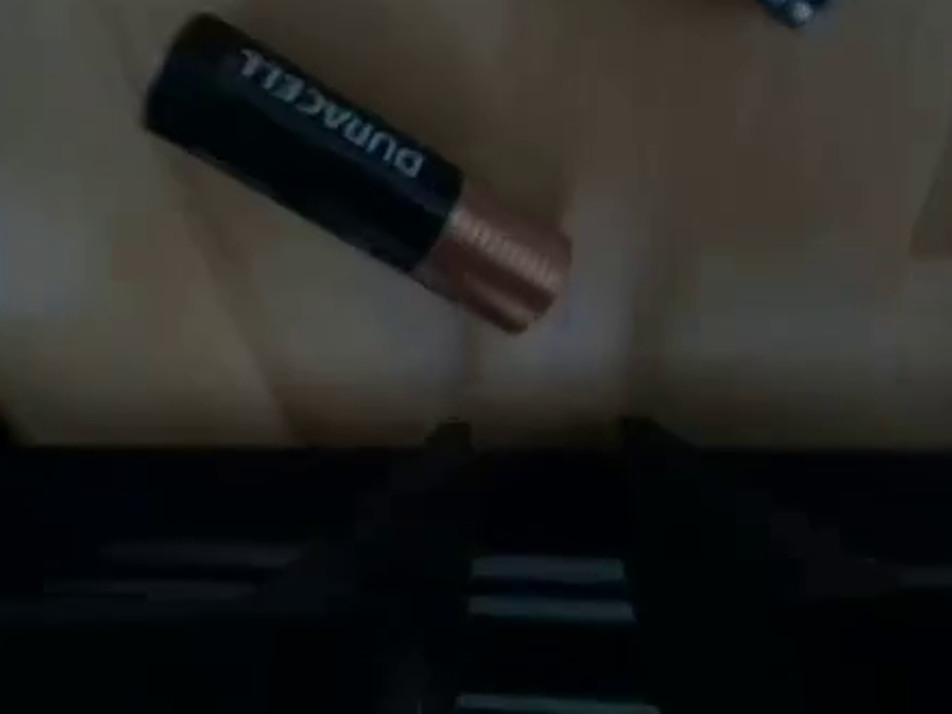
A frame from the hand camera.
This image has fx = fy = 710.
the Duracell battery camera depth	2.8 inches
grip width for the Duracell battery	0.5 inches
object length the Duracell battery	1.9 inches
